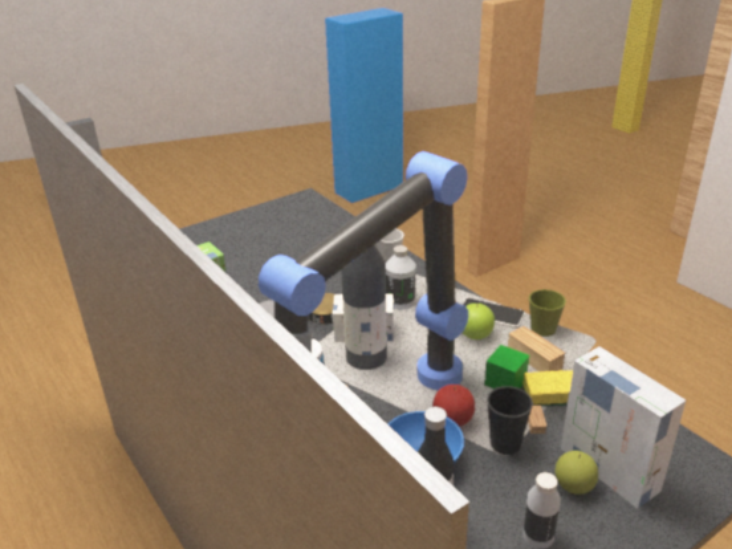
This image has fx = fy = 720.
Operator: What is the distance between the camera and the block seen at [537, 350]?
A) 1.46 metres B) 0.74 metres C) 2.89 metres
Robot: A
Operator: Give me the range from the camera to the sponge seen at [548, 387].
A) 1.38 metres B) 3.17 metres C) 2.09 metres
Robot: A
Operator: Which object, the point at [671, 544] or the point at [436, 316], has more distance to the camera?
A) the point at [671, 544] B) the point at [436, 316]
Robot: B
